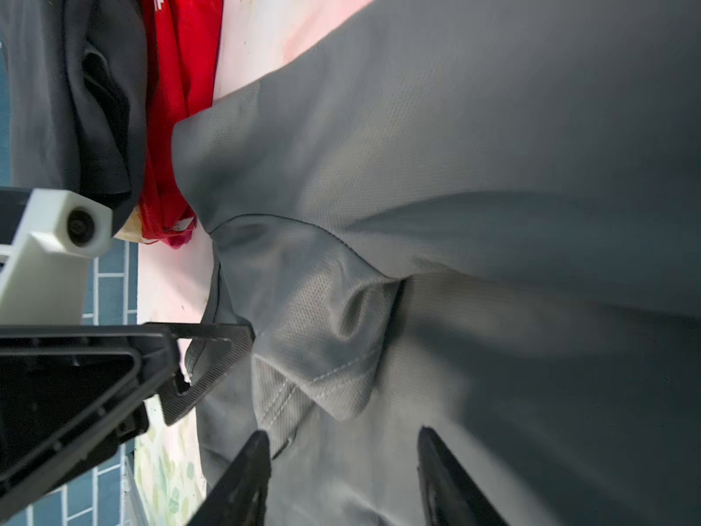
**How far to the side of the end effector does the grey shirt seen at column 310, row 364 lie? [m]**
Left 0.010 metres

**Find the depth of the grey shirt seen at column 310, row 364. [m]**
About 0.125 metres

